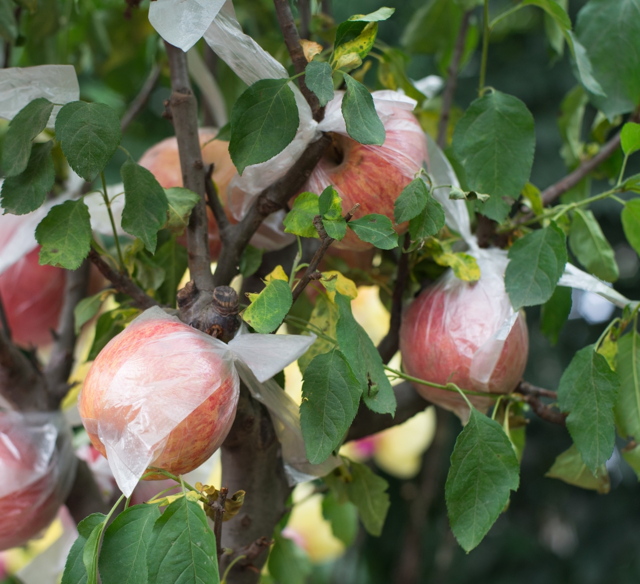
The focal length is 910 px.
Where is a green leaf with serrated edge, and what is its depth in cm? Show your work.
Position in the image: (479, 478)
Edge pixels: (468, 550), (489, 418)
Apparent size = sqrt((489 - 468)^2 + (550 - 418)^2) = 134 px
True size ≈ 7.0 cm
Depth = focal length * true size / apparent size = 910 * 7.0 / 134 = 47.5 cm
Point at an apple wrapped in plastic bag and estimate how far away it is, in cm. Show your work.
Position in the image: (178, 393)
Edge pixels: (82, 420), (311, 343)
Apparent size = sqrt((311 - 82)^2 + (420 - 343)^2) = 242 px
True size ≈ 11.8 cm
Depth = focal length * true size / apparent size = 910 * 11.8 / 242 = 44.4 cm
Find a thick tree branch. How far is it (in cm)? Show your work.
Position in the image: (264, 209)
Edge pixels: (213, 281), (327, 135)
Apparent size = sqrt((327 - 213)^2 + (281 - 135)^2) = 185 px
True size ≈ 10.5 cm
Depth = focal length * true size / apparent size = 910 * 10.5 / 185 = 51.6 cm
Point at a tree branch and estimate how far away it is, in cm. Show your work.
Position in the image: (452, 80)
Edge pixels: (439, 146), (468, 10)
Apparent size = sqrt((468 - 439)^2 + (146 - 10)^2) = 139 px
True size ≈ 11.0 cm
Depth = focal length * true size / apparent size = 910 * 11.0 / 139 = 72.0 cm
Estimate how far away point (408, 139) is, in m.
0.517
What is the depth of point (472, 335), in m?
0.524
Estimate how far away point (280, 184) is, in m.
0.507
